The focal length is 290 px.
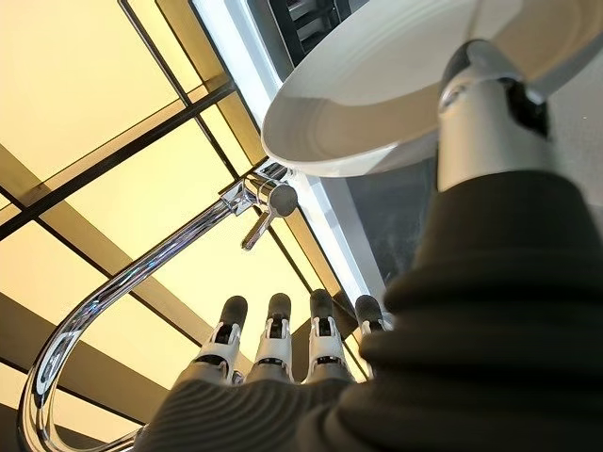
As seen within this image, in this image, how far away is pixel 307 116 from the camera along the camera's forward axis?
22.8 cm

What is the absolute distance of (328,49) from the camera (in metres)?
0.241

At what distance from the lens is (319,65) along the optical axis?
9.54 inches

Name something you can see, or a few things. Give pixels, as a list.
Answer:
- plate [397, 81]

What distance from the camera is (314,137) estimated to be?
0.687 feet

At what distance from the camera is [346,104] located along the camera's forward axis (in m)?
0.224
